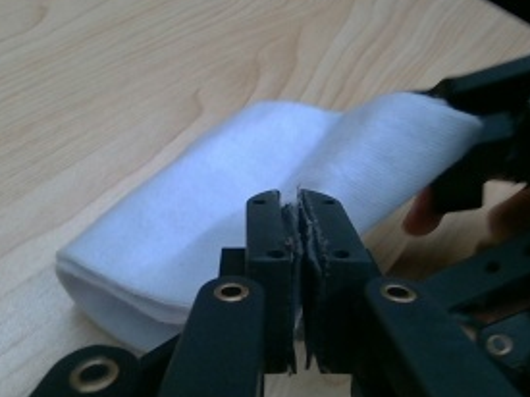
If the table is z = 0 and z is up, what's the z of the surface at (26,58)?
0.0 inches
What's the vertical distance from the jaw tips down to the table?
2.1 inches
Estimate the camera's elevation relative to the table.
5.7 inches
